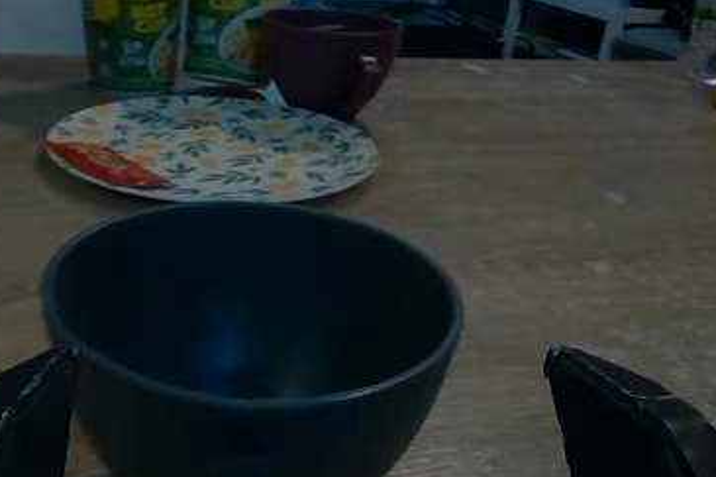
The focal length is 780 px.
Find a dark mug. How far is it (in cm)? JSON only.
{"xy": [267, 346], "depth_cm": 23.3}
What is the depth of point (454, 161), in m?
0.492
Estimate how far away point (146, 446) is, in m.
0.156
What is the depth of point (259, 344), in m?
0.233
